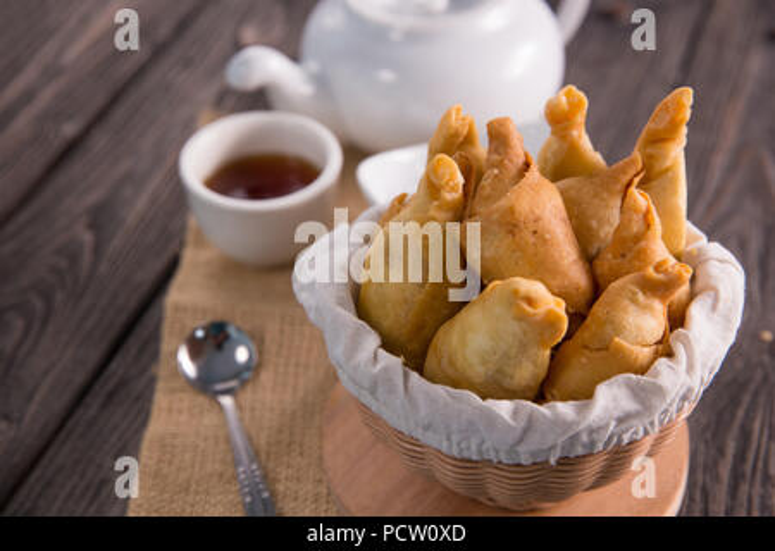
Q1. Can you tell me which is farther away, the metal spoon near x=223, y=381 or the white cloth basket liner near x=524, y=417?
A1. metal spoon

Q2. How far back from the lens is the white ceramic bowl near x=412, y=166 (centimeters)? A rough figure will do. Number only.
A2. 70

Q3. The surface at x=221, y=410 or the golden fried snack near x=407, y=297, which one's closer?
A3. golden fried snack near x=407, y=297

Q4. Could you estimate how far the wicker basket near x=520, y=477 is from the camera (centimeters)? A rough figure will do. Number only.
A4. 53

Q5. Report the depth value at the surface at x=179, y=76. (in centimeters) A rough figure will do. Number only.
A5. 90

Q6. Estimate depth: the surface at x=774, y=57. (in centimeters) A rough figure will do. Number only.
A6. 90

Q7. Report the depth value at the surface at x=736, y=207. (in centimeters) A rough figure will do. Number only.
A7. 77

